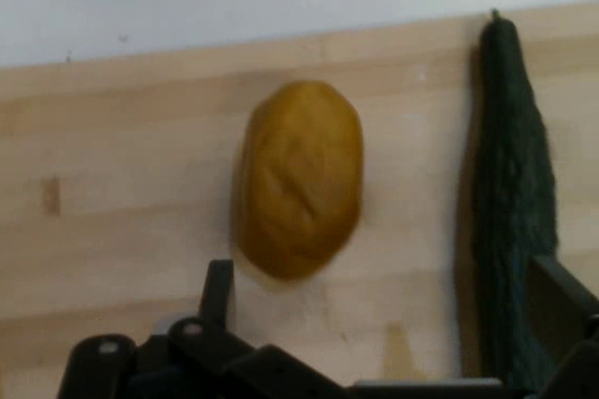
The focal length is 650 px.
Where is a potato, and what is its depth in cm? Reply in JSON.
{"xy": [301, 175], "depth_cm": 26.8}
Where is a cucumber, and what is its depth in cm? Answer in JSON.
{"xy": [513, 199], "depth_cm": 28.3}
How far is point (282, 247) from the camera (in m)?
0.269
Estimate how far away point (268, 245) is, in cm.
27.2
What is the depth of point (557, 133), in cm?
33.1
